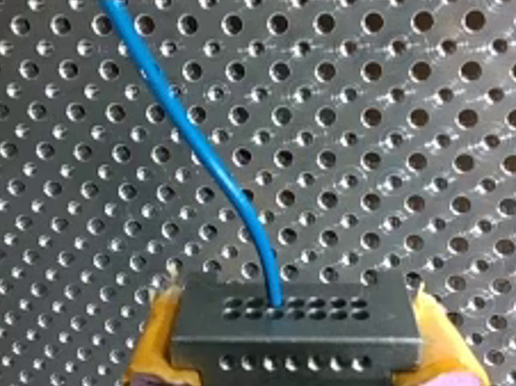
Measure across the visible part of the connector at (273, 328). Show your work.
True size ≈ 4.0 cm
Edges: (172, 328), (416, 328)
Size in the image = 416 − 172 = 244 px
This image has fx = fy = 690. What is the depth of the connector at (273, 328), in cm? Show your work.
Depth = focal length × true size / size in the image = 690 × 4.0 / 244 = 11.3 cm
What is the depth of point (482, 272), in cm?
32.0
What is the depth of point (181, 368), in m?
0.114
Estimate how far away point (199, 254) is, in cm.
34.6
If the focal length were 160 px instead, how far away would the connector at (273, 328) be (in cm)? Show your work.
Depth = focal length × true size / size in the image = 160 × 4.0 / 244 = 2.6 cm
